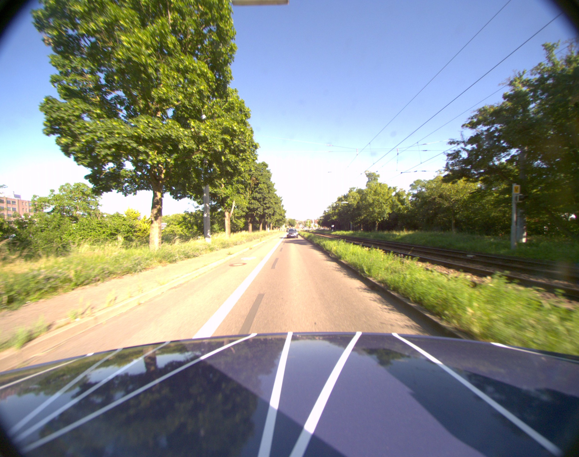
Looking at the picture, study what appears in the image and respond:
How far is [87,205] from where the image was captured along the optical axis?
117ft

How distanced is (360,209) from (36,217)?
192ft

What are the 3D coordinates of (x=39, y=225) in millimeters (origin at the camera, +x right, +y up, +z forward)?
(-35520, 682, 28754)

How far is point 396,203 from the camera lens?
41.0 m

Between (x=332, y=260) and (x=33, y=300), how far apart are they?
31.1 ft

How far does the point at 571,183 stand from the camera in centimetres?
1195

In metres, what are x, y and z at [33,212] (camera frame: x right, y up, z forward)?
(-37.89, 2.75, 29.93)

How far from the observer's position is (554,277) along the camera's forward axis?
650cm

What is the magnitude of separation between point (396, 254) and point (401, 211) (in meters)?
33.0

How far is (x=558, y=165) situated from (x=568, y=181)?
6.38 feet

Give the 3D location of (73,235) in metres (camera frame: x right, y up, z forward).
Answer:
(-29.98, -0.70, 28.09)

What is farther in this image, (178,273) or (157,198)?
(157,198)

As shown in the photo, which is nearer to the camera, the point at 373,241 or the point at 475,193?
the point at 373,241

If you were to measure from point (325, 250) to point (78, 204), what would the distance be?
42.1m

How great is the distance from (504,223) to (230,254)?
34551mm

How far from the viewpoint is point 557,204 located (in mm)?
12549

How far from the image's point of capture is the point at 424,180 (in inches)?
1846

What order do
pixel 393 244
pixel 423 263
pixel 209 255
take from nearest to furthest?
pixel 423 263, pixel 209 255, pixel 393 244

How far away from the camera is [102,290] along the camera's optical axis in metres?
5.52

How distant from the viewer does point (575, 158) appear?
12013 mm

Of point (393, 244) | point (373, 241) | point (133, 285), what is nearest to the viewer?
point (133, 285)

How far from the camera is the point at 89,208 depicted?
35848 mm

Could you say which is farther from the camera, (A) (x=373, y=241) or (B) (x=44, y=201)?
(B) (x=44, y=201)
